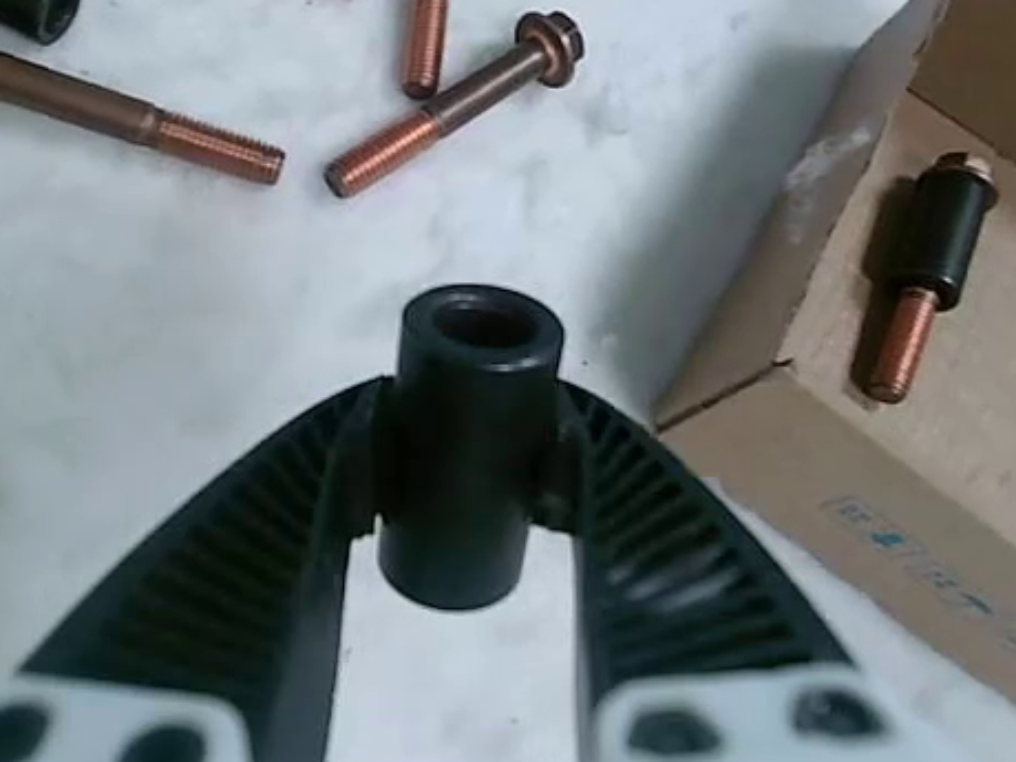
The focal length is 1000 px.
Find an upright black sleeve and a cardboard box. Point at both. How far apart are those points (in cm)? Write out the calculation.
Upright black sleeve: pixel (473, 396), depth ~ 11.4 cm
Cardboard box: pixel (807, 208), depth ~ 21.6 cm
Difference across the image ~ 7.7 cm
Depth difference = 21.6 - 11.4 = 10.2 cm
Straight-line distance = sqrt(difference across the image**2 + depth difference**2) = sqrt(7.7**2 + 10.2**2) = 12.8 cm
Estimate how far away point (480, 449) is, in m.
0.12
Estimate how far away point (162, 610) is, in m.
0.09
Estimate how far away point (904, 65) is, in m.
0.23
